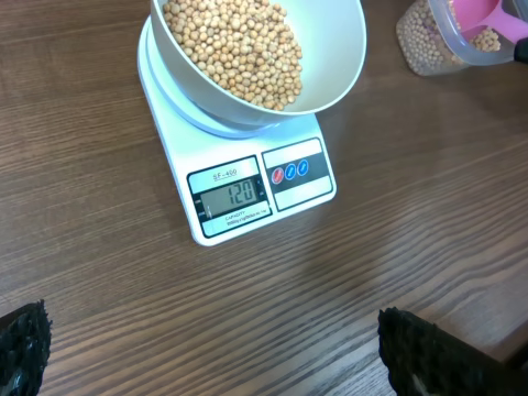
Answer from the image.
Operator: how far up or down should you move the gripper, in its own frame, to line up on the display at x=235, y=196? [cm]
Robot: Down 5.9cm.
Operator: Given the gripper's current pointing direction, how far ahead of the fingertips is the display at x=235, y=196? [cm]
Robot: Approximately 20.2cm.
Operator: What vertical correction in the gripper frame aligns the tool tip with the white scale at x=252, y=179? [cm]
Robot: Down 4.9cm.
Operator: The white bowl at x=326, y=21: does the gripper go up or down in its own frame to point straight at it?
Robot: Up.
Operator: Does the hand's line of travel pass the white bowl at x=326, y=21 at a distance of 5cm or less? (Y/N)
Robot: N.
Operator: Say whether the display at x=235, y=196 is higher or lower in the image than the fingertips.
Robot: Higher.
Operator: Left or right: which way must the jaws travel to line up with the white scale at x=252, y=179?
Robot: Right.
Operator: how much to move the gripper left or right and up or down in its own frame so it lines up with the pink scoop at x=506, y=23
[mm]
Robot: Right 277mm / up 74mm.
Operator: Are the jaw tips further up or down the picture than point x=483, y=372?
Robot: Up.
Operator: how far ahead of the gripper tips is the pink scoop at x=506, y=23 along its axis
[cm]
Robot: Approximately 31.6cm.
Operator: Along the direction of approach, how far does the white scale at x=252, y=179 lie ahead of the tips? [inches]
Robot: Approximately 8.4in.
